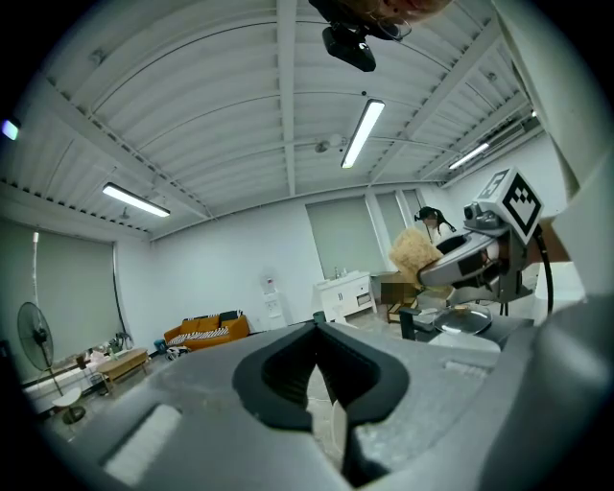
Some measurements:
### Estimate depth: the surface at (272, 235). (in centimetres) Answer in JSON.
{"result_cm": 288.9}

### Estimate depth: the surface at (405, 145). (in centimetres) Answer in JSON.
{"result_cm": 179.8}

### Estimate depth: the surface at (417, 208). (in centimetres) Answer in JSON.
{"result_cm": 340.5}

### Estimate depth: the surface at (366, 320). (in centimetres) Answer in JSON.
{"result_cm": 225.7}

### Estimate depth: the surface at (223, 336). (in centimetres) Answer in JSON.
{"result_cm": 205.2}

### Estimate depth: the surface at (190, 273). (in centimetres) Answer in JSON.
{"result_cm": 259.7}

